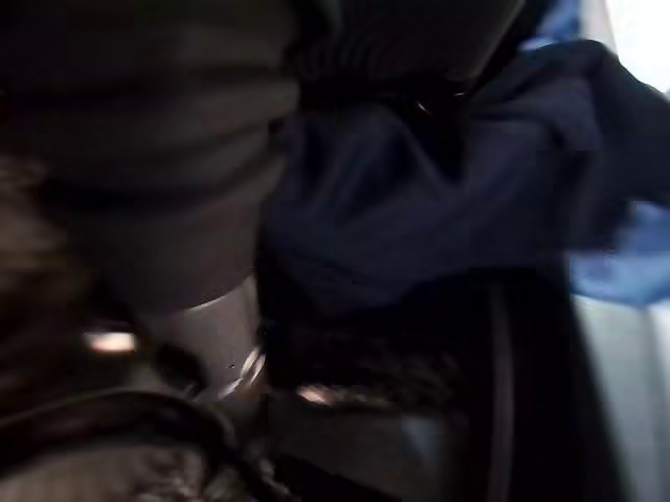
A string stretched from the spot at pixel 49,251 to the spot at pixel 237,190 would measure nine centimetres.
The distance from the camera to the spot at pixel 89,418 exceeds that to the spot at pixel 237,190 by five centimetres.
The depth of the spot at pixel 241,85 is six centimetres.
